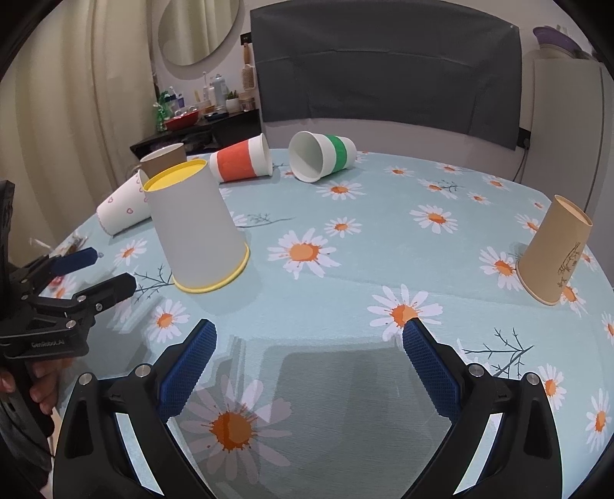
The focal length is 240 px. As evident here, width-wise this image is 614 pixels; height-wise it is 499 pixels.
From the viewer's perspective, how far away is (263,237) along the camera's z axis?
9.12 inches

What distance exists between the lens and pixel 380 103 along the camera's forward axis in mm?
758

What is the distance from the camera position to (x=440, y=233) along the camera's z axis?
0.219m

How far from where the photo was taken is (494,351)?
11.5cm

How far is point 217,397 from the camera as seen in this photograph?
0.114 m

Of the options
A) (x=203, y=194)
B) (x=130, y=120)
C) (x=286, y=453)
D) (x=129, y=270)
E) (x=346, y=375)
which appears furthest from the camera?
(x=130, y=120)

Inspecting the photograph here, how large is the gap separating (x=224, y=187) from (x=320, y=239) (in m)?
0.213

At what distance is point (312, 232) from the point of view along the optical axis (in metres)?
0.234

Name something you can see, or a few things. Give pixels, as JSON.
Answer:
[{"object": "green-banded cup", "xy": [322, 156]}, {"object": "tan paper cup", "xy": [555, 251]}]

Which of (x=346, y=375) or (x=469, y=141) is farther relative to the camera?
(x=469, y=141)

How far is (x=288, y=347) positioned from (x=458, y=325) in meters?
0.119

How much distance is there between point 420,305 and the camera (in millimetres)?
156

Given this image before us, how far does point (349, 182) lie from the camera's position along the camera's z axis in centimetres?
32.6

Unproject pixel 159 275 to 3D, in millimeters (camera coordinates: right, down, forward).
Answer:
(-144, 19, 199)

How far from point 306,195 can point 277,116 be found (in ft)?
2.831

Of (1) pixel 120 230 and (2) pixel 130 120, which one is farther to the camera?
(2) pixel 130 120

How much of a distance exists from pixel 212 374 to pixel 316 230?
0.163 meters

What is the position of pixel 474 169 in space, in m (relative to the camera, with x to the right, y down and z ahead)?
(0.720, -0.370, 0.771)
